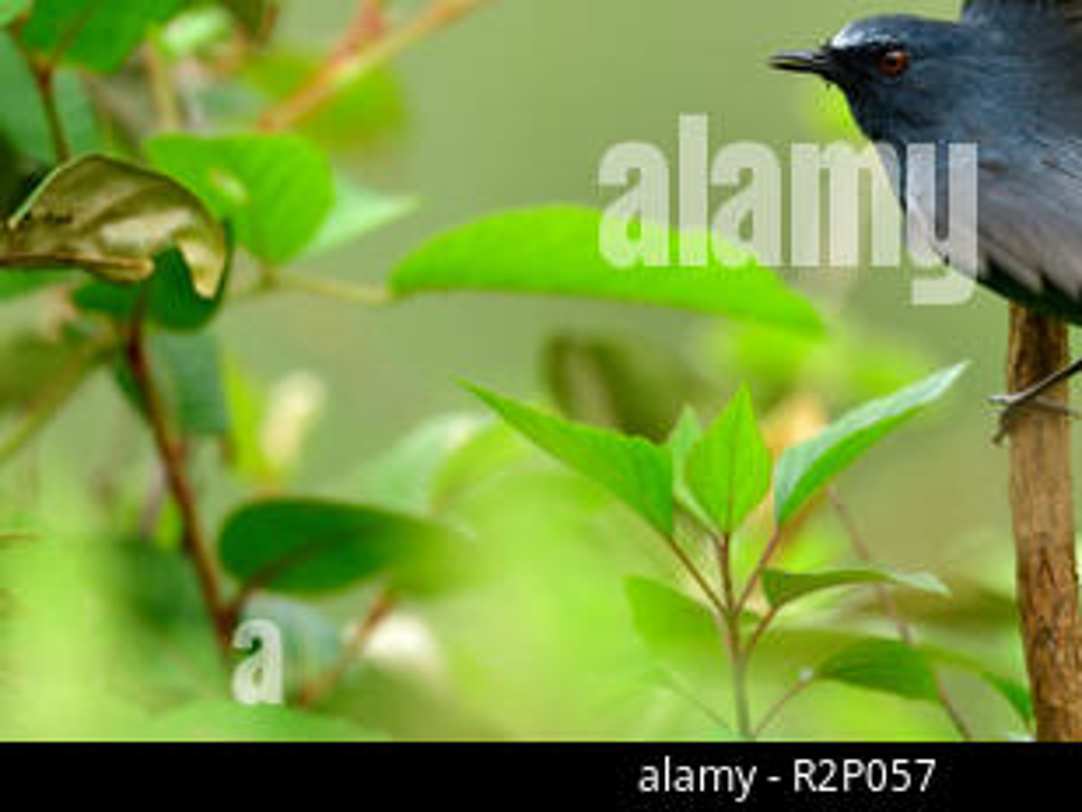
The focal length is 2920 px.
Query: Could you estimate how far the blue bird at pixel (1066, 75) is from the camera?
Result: 625 mm or so.
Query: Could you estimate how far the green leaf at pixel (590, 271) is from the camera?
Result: 595 mm or so.
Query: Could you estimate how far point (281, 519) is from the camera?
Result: 586 mm or so.
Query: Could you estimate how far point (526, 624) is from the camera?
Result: 544 mm or so.
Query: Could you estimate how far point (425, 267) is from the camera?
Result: 595 mm or so.
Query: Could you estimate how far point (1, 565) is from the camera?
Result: 529 mm or so.
